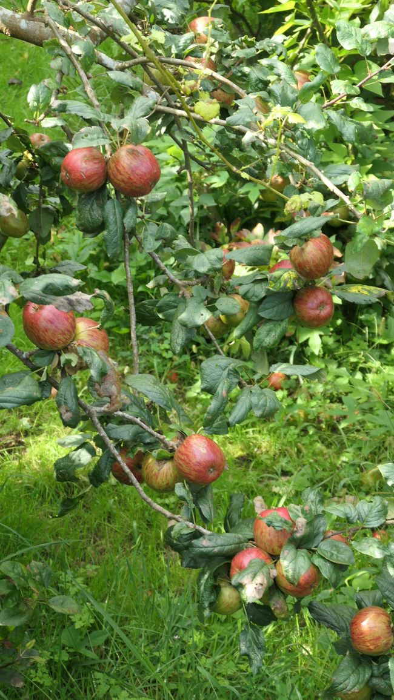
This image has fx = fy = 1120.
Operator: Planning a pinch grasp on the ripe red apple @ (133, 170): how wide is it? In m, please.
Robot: 0.07
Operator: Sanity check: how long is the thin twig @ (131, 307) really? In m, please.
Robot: 0.19
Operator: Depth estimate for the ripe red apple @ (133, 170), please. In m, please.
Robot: 1.42
